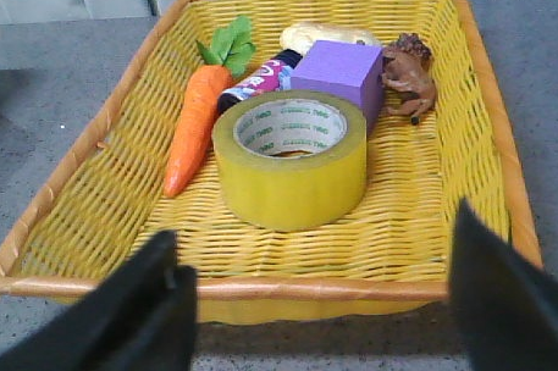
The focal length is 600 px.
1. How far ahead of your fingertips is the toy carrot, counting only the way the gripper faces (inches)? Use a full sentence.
Depth-wise, along the approach, the toy carrot lies in front of the fingers by 14.0 in.
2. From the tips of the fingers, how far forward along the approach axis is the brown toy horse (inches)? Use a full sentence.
The along-axis distance from the fingertips to the brown toy horse works out to 15.6 in.
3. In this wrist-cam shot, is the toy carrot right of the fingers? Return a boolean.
false
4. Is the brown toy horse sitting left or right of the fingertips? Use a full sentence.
To center on the brown toy horse, the arm must translate right.
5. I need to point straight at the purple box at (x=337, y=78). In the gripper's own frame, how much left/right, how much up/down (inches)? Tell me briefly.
You'd move 0.7 in to the right and 3.0 in down.
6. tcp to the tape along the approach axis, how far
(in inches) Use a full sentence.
The forward offset of the tape from the gripper's fingertips along the approach axis is 10.2 in.
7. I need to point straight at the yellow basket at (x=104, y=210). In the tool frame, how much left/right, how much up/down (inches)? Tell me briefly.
Shift 5.5 in to the left and 5.4 in down.
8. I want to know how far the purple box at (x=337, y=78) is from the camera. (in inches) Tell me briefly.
The purple box sits 18.6 in from the camera.
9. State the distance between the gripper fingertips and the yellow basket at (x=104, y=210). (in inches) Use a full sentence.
The gap from the gripper tips to the yellow basket is around 12.6 in.
